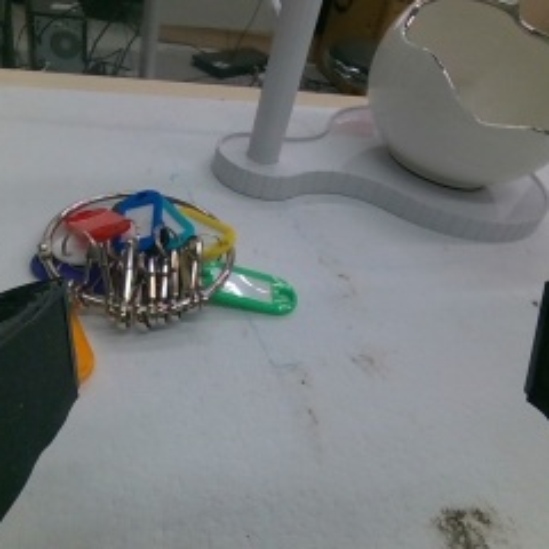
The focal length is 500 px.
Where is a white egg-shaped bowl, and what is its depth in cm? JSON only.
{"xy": [479, 97], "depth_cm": 36.9}
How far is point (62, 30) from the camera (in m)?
1.43
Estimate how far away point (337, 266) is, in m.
0.27
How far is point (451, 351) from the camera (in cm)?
23.6
